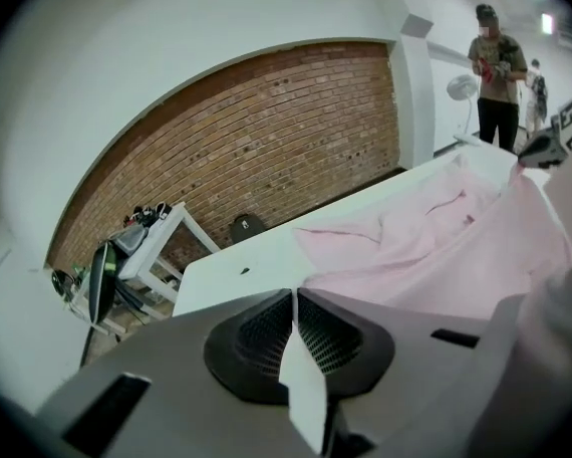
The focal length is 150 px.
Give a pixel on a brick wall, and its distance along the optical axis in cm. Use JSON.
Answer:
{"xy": [252, 134], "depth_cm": 95.4}

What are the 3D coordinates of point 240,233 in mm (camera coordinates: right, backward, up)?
(-385, -1257, -40)

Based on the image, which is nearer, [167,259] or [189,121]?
[189,121]

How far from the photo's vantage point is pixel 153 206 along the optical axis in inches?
40.90

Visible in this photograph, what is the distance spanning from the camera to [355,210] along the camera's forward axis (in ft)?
0.963

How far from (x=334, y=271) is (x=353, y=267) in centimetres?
2.9

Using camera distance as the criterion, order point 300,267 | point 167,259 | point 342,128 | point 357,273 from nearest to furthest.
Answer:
point 357,273 < point 300,267 < point 342,128 < point 167,259

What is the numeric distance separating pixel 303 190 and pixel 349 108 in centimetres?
81.5

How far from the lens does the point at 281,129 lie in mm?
977

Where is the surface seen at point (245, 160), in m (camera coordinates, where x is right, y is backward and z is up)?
(-0.309, -1.050, 0.512)

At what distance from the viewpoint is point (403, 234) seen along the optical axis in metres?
0.201

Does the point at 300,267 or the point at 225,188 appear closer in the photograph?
the point at 300,267

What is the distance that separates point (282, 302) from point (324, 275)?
0.483ft

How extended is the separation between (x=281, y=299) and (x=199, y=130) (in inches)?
47.13

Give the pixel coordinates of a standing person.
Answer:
[498, 73]

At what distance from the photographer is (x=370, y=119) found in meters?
1.045

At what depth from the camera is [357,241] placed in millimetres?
234

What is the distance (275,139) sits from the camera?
1.012m

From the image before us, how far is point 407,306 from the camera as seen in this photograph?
0.458 feet
